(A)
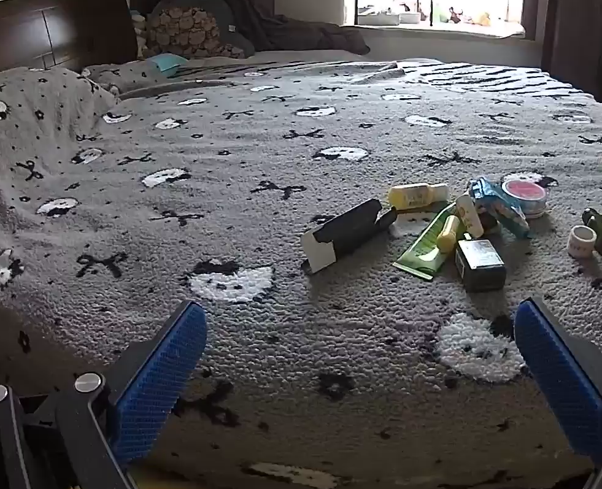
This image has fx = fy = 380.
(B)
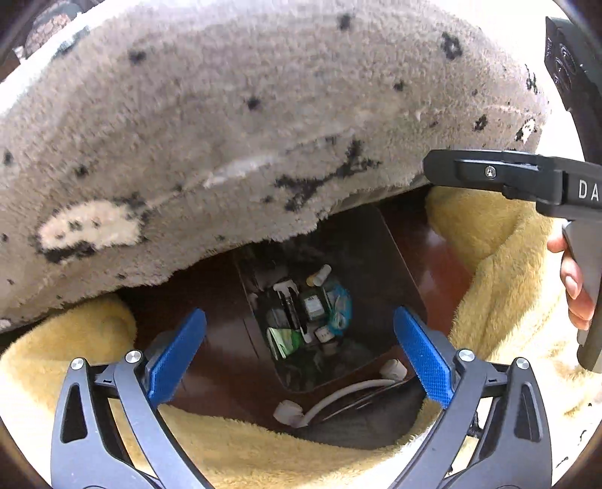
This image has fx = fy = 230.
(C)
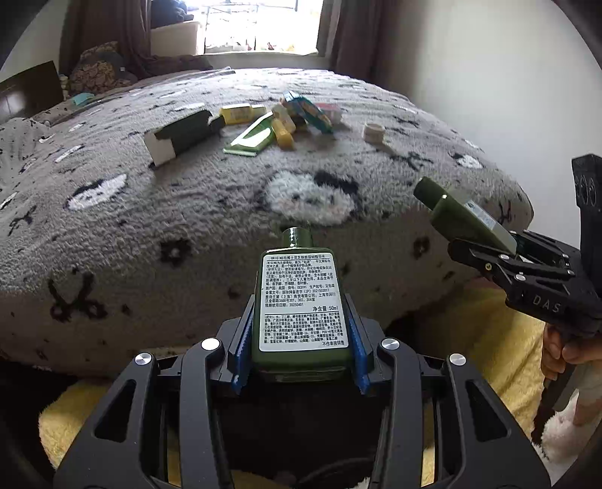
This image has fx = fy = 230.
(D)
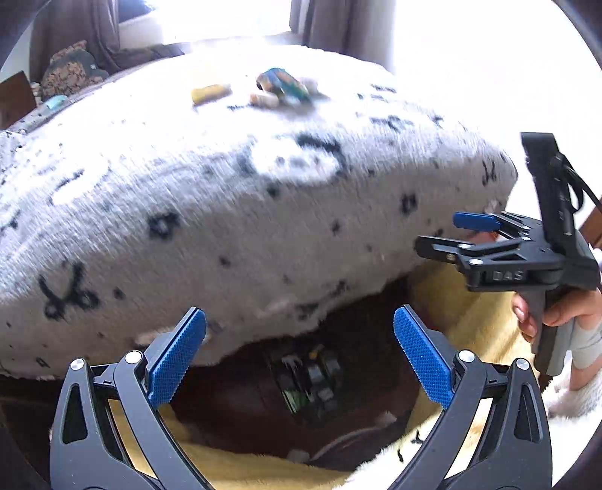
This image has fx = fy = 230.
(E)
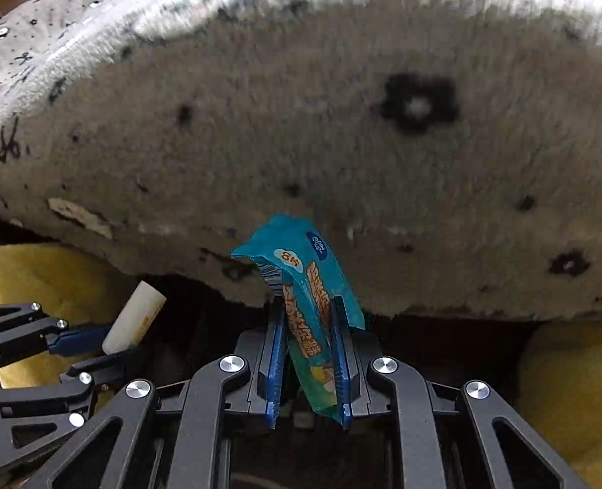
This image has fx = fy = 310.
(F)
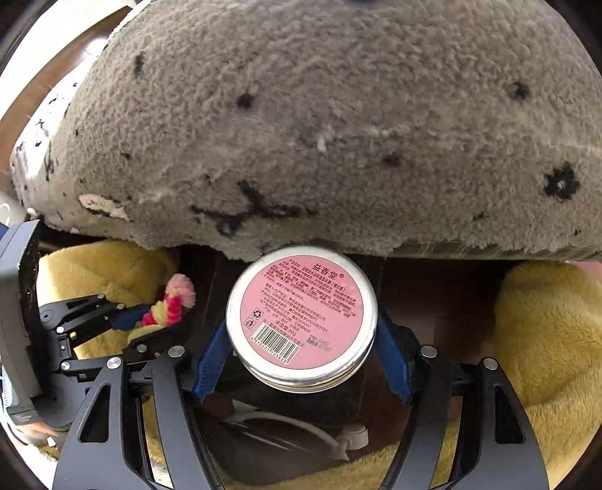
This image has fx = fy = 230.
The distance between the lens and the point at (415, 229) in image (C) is 231 millimetres.
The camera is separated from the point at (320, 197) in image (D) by 199 millimetres.
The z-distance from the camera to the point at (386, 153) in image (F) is 85 millimetres.
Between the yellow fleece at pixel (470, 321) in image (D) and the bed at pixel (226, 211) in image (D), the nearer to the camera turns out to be the bed.
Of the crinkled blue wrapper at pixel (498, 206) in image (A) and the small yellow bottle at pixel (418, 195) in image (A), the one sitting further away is the small yellow bottle.
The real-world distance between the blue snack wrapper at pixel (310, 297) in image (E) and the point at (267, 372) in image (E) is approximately 36 millimetres.
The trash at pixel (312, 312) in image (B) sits 436 millimetres from the camera.
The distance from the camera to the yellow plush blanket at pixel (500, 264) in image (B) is 230 millimetres.
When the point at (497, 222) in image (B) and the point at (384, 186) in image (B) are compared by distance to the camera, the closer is the point at (384, 186) in image (B).
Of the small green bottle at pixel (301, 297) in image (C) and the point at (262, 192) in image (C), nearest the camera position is the small green bottle at pixel (301, 297) in image (C).
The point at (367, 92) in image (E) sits 99 millimetres from the camera.
